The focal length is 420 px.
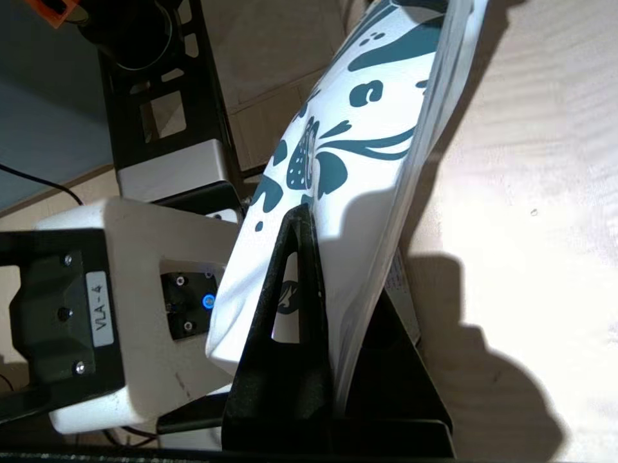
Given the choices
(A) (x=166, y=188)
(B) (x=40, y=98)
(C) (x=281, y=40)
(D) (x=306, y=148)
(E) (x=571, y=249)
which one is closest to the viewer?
(D) (x=306, y=148)

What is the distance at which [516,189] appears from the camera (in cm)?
29.9

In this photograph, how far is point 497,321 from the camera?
29.4 centimetres

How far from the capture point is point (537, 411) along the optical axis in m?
0.28

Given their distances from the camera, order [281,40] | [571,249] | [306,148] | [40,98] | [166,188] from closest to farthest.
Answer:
[306,148], [571,249], [166,188], [40,98], [281,40]

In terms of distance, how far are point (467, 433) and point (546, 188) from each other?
0.584 ft

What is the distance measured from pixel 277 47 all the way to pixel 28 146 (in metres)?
0.79

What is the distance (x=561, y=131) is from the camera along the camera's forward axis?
0.29 m

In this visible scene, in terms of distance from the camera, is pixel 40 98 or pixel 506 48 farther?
pixel 40 98

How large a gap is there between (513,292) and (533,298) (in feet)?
0.04

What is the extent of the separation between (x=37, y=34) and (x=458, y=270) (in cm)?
94.6

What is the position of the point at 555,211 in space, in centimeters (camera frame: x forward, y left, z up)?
(29.1, -16.4, 1.4)

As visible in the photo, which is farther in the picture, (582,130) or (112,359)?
(582,130)

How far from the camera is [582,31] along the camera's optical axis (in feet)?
0.97

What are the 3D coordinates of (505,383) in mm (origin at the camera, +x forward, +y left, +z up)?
(289, -131, -103)

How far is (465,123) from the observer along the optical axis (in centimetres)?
31.2

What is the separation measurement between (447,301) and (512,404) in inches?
3.07

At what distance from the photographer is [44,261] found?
22.2 cm

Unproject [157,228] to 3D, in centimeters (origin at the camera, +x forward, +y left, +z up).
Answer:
(29.0, 11.1, 0.2)

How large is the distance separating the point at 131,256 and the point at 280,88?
1.07m

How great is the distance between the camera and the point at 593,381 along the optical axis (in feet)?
0.91

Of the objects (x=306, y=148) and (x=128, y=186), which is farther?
(x=128, y=186)

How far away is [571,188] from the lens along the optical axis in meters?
0.29
